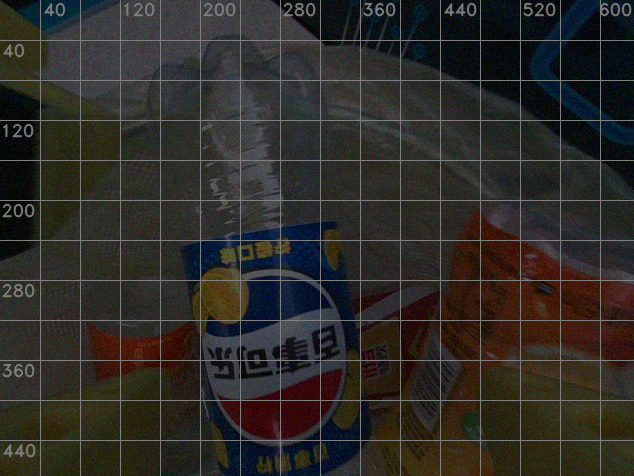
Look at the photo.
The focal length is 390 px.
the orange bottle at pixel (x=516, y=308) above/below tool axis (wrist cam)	6 mm up
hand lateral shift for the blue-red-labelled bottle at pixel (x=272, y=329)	16 mm to the left
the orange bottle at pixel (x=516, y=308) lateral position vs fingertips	55 mm to the right
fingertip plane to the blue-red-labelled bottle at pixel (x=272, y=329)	31 mm
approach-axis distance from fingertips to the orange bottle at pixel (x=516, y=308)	23 mm
